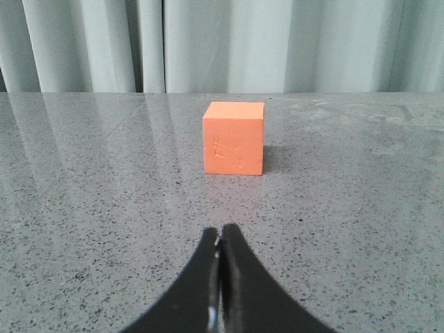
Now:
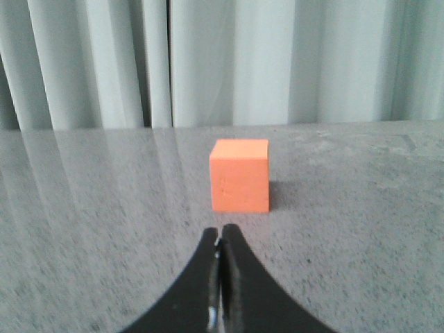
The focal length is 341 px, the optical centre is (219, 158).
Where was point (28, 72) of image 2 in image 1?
[15, 30]
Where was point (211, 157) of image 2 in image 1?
[205, 118]
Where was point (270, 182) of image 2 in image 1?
[265, 146]
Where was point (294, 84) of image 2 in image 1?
[292, 51]
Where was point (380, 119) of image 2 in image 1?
[378, 90]
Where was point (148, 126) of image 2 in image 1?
[140, 92]
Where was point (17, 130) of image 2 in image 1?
[4, 91]
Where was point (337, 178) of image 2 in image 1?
[332, 144]
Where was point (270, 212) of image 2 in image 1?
[264, 175]
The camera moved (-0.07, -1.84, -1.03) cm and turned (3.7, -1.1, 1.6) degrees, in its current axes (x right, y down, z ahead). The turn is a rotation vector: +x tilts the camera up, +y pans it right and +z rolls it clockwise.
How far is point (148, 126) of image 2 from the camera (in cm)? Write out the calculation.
Same point in image 1: (140, 92)
Lens distortion: small
Corrected for the turn = (140, 92) rotated by (-3.7, 1.1, -1.6) degrees = (146, 117)
Shift in y = 117 - 126 = -9 px, too small to triangulate
Depth by eye ~ 72.4 cm
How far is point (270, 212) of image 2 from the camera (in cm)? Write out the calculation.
Same point in image 1: (264, 175)
Lens distortion: small
Corrected for the turn = (264, 175) rotated by (-3.7, 1.1, -1.6) degrees = (272, 196)
Shift in y = 196 - 212 = -16 px
Pixels from centre = 196 - 158 = 38 px
Depth = (focal length * move down - pixels from centre * move ahead) / shift = (341 * (-1.84) - 38 * (-1.03)) / (-16) = (-627.44 - (-39.14)) / (-16) = -588.3 / (-16) = 36.8 cm
